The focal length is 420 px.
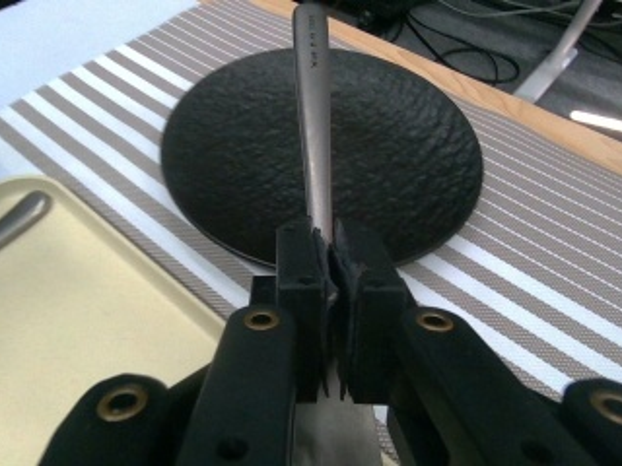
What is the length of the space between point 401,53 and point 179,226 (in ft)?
0.951

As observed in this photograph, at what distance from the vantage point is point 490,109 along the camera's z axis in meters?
0.378

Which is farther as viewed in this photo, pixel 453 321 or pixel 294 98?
pixel 294 98

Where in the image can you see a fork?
[311, 107]

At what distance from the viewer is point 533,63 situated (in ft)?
5.057

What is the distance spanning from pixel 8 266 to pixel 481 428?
0.261 meters

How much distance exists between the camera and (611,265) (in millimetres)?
267

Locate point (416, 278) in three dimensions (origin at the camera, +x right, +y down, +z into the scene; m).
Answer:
(0.061, 0.026, 0.249)

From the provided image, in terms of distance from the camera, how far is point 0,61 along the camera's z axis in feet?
1.110

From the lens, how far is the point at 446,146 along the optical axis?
11.41 inches

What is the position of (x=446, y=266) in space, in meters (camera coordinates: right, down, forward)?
(0.079, 0.020, 0.256)

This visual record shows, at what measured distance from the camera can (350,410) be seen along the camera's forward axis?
0.276ft

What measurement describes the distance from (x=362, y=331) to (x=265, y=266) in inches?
6.67

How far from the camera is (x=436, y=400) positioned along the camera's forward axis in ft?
0.192

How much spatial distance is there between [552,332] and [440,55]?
1.485 meters

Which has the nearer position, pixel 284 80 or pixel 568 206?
pixel 568 206

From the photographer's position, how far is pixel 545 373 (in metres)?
0.224

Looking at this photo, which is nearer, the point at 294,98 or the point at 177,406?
the point at 177,406
